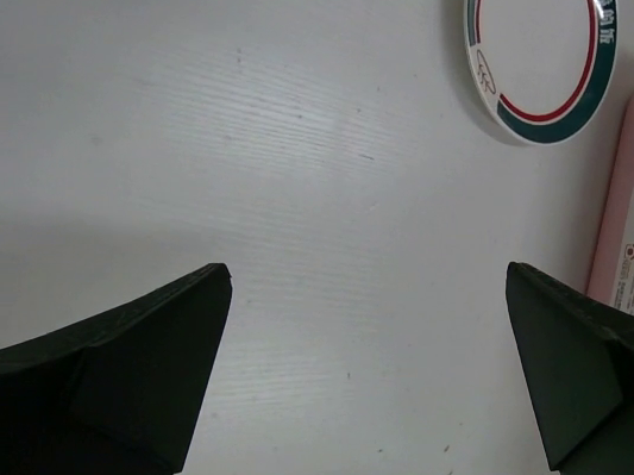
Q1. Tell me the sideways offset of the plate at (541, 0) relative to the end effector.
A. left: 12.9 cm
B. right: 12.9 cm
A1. B. right: 12.9 cm

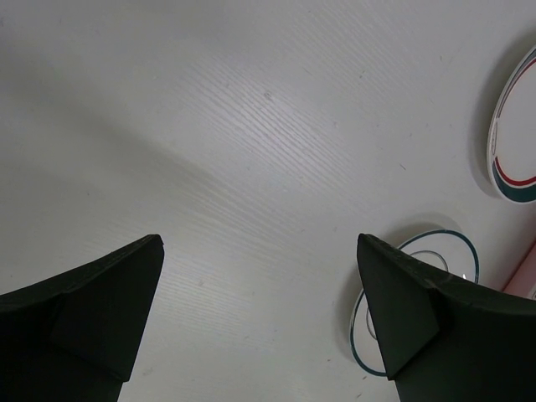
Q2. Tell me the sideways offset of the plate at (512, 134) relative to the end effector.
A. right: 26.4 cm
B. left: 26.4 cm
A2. A. right: 26.4 cm

